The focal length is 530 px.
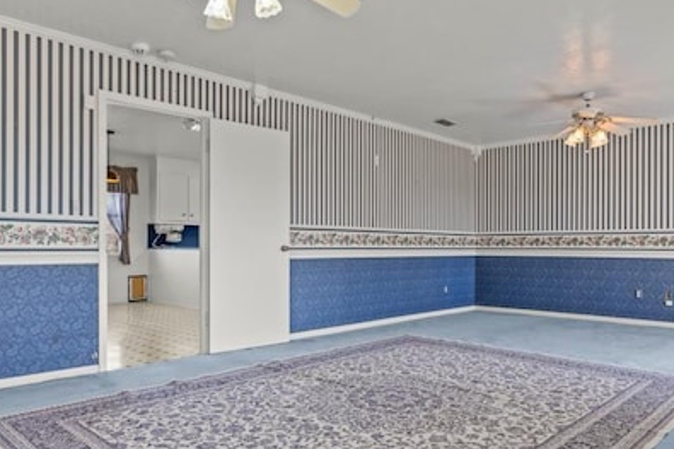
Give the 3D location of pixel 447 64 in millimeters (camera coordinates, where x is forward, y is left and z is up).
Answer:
(4857, -1048, 1490)

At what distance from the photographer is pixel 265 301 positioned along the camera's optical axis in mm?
5578

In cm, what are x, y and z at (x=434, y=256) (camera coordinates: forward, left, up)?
(784, -149, -50)

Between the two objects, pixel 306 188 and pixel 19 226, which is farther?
pixel 306 188

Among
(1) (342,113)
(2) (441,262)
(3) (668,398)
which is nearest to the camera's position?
(3) (668,398)

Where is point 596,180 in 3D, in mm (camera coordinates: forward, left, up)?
(7240, -3733, 633)

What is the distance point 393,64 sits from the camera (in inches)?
194

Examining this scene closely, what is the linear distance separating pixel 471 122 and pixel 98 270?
4931mm

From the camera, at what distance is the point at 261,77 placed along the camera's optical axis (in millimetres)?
5480

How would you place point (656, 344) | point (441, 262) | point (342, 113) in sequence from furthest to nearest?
point (441, 262)
point (342, 113)
point (656, 344)

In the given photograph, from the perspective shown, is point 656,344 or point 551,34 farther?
point 656,344

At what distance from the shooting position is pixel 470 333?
19.9 feet

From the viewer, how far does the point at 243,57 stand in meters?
4.89

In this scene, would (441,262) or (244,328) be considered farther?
(441,262)

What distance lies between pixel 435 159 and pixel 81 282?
5.26m

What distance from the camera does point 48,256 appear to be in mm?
4366

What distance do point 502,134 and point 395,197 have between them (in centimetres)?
198

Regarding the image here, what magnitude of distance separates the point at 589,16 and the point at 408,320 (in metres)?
4.57

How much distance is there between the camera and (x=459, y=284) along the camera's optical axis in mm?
8264

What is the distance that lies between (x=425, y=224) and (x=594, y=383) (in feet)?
13.9

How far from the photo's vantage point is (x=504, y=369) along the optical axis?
4263mm

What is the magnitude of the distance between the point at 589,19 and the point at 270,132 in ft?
10.7

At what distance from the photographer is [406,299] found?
732 cm
